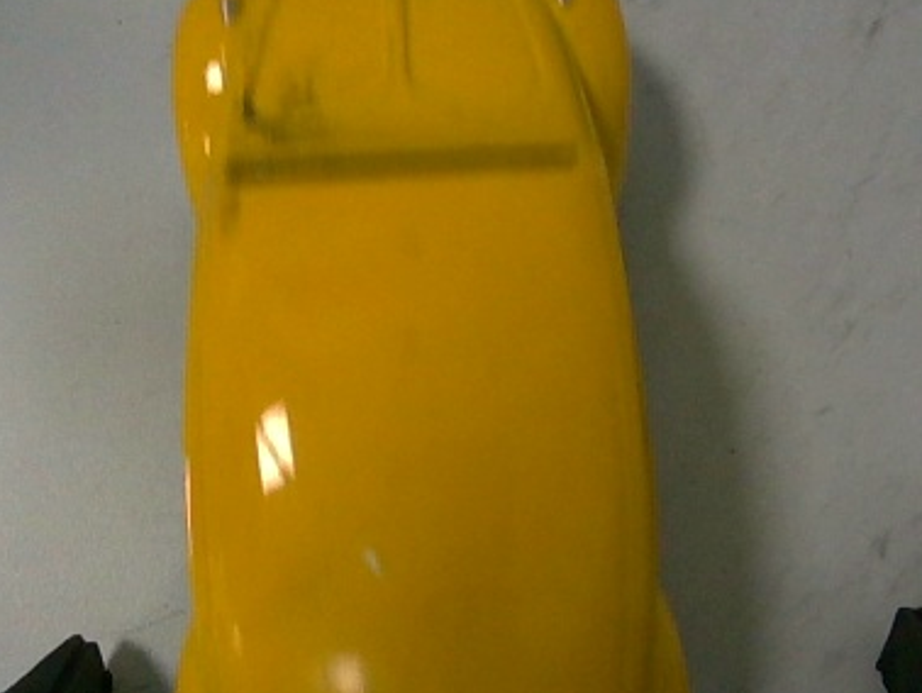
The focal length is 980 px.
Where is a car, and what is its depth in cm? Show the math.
Pixel: (423, 494)
Opposite edges: (187, 477), (649, 441)
Apparent span = sqrt((649 - 187)**2 + (477 - 441)**2) = 463 px
Real span ~ 3.8 cm
Depth = focal length * real span / apparent span = 980 * 3.8 / 463 = 8.0 cm
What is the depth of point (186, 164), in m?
0.090
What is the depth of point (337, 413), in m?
0.075
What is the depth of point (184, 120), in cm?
9.1
